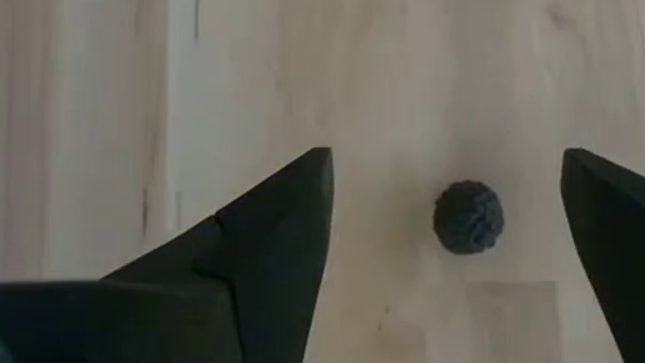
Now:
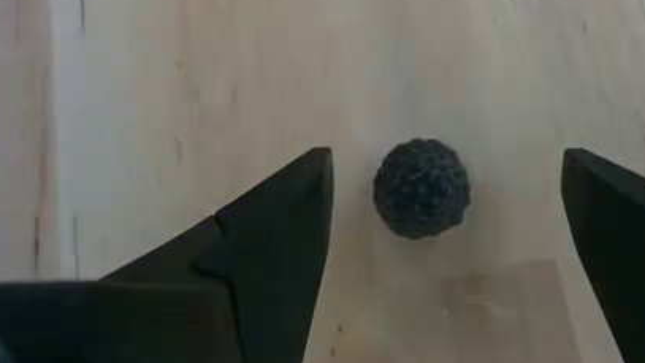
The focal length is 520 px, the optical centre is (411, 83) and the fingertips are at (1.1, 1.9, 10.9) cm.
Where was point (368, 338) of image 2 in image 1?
[409, 320]
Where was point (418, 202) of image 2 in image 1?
[468, 230]
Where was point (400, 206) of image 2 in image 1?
[451, 230]
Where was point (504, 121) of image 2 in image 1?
[534, 171]
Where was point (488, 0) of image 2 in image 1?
[533, 75]
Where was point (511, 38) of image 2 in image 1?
[546, 108]
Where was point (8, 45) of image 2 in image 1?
[130, 43]
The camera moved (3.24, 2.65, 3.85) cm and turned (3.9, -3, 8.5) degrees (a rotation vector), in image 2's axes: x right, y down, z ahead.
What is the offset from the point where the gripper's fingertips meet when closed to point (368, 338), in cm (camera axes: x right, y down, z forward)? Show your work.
Same point in image 1: (409, 320)
Lens distortion: small
Without the rotation = (409, 320) rotated by (-3.9, 3, -8.5) degrees = (476, 360)
Shift in x = 476 - 368 = 108 px
Pixels from centre = 476 - 411 = 65 px
Depth = (focal length * move right - pixels from centre * move ahead) / shift = (520 * 3.24 - 65 * 3.85) / 108 = (1684.8 - 250.25) / 108 = 1434.55 / 108 = 13.3 cm
Right of the camera = (x - centre x) * depth / focal length = (368 - 411) * 13.3 / 520 = -1.1 cm
Down from the camera = (y - centre y) * depth / focal length = (338 - 83) * 13.3 / 520 = 6.5 cm
Offset = (right, down, depth) - fingertips = (-1.1, 6.5, 13.3) - (1.1, 1.9, 10.9) = (-2.2, 4.6, 2.4) cm
Would closing now pinch that exact spot? no
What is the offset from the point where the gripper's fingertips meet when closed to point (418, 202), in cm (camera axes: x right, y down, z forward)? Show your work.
Same point in image 1: (468, 230)
Lens distortion: small
Without the rotation = (468, 230) rotated by (-3.9, 3, -8.5) degrees = (522, 258)
Shift in x = 522 - 418 = 104 px
Pixels from centre = 522 - 411 = 111 px
Depth = (focal length * move right - pixels from centre * move ahead) / shift = (520 * 3.24 - 111 * 3.85) / 104 = (1684.8 - 427.35) / 104 = 1257.45 / 104 = 12.1 cm
Right of the camera = (x - centre x) * depth / focal length = (418 - 411) * 12.1 / 520 = 0.2 cm
Down from the camera = (y - centre y) * depth / focal length = (202 - 83) * 12.1 / 520 = 2.8 cm
Offset = (right, down, depth) - fingertips = (0.2, 2.8, 12.1) - (1.1, 1.9, 10.9) = (-0.9, 0.9, 1.2) cm
Would closing now pinch that exact spot? maybe
